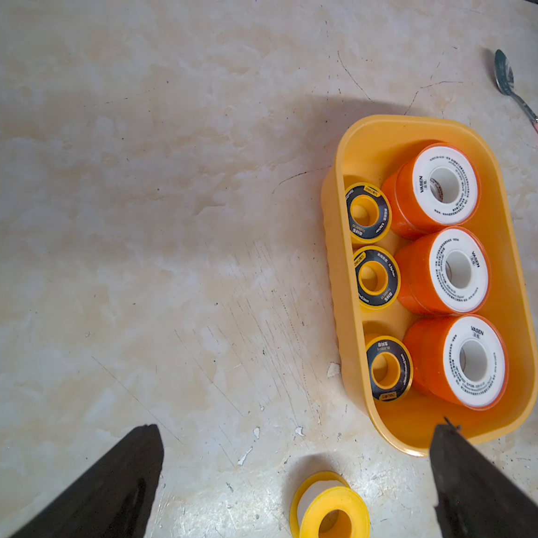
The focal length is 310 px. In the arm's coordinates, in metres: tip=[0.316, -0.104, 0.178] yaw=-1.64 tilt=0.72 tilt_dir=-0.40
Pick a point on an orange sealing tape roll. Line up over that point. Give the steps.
Orange sealing tape roll: at (457, 348)
Where the gripper would land: (232, 379)
Gap right in the image ≈ 0.172 m
Gap up in the image ≈ 0.022 m
Image right, in the arm's axes = (cos(yaw), sin(yaw)) = (cos(-1.64), sin(-1.64)) = (-0.069, -0.998)
Image up, in the arm's axes = (-sin(yaw), cos(yaw)) = (0.998, -0.069)
Move = gap right × image right + gap up × image up = 0.172 × (-0.069, -0.998) + 0.022 × (0.998, -0.069) = (0.010, -0.173) m
Goal = tip + move = (0.316, -0.104) + (0.010, -0.173) = (0.326, -0.277) m
Distance to move = √(0.010² + (-0.173)²) = 0.173 m
Already lined up (within 0.02 m)? 0.173 ≥ 0.02, so no
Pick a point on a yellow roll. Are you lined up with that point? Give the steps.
Yellow roll: at (330, 513)
Where the gripper would land: (232, 379)
Gap right in the image ≈ 0.077 m
Gap up in the image ≈ -0.096 m
Image right, in the arm's axes = (cos(yaw), sin(yaw)) = (cos(-1.64), sin(-1.64)) = (-0.069, -0.998)
Image up, in the arm's axes = (-sin(yaw), cos(yaw)) = (0.998, -0.069)
Move = gap right × image right + gap up × image up = 0.077 × (-0.069, -0.998) + (-0.096) × (0.998, -0.069) = (-0.101, -0.070) m
Goal = tip + move = (0.316, -0.104) + (-0.101, -0.070) = (0.215, -0.174) m
Distance to move = √((-0.101)² + (-0.070)²) = 0.123 m
Lined up (within 0.02 m)? 0.123 ≥ 0.02, so no
